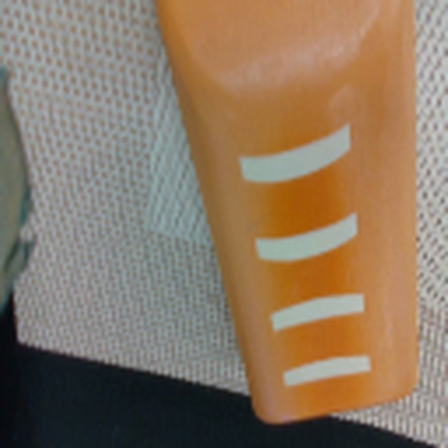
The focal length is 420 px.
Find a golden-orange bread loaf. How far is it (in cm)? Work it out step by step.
Position in the image: (299, 211)
Opposite edges: (206, 211), (413, 209)
Span in pixels = √((413 - 206)² + (211 - 209)²) = 207 px
Real span ≈ 4.4 cm
Distance from the camera = focal length · real span / span in pixels = 420 · 4.4 / 207 = 8.9 cm
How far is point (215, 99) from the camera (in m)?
0.08
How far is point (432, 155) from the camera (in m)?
0.11
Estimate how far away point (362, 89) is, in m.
0.08
